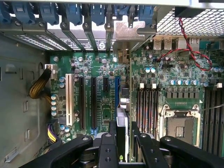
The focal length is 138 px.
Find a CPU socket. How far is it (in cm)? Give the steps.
Pixel: (180, 127)
Edges: (159, 122), (200, 125)
Span in pixels = sqrt((200 - 159)^2 + (125 - 122)^2) = 41 px
Actual span: about 7.6 cm
Distance from the camera = focal length * actual span / span in pixels = 138 * 7.6 / 41 = 25.6 cm
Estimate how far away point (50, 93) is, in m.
0.24
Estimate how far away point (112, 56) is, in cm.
23.7
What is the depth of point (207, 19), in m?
0.14
